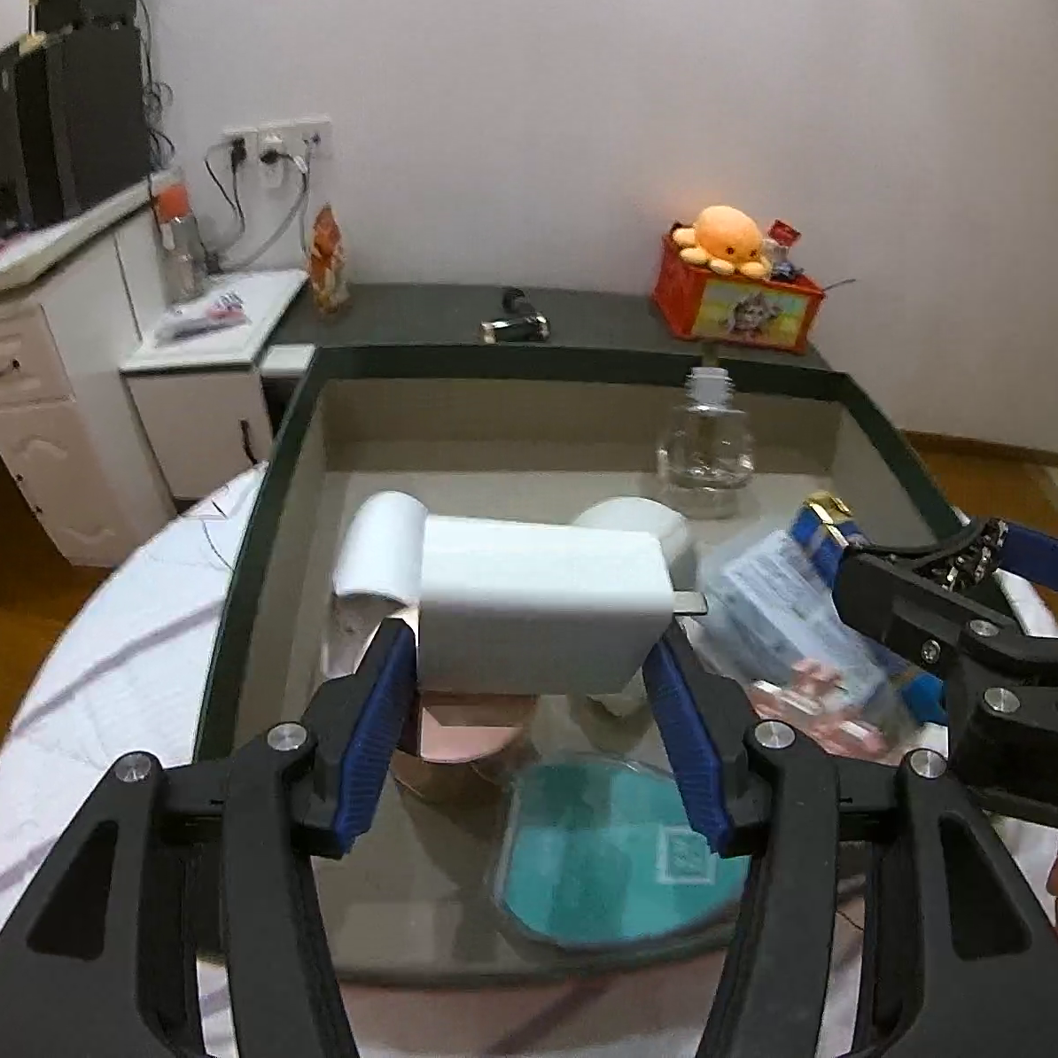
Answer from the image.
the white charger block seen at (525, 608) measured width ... 5.0 centimeters
